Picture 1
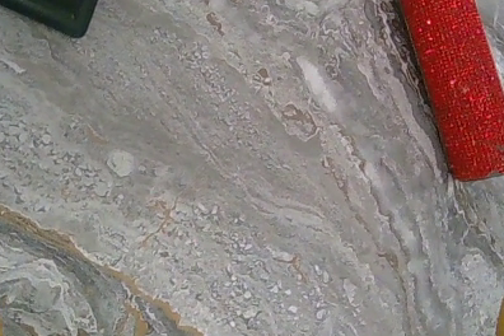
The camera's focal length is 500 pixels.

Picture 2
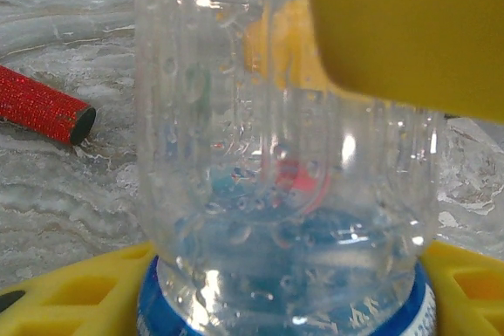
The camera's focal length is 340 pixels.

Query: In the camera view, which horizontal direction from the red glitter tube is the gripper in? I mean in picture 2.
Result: right
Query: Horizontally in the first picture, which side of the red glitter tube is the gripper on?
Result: left
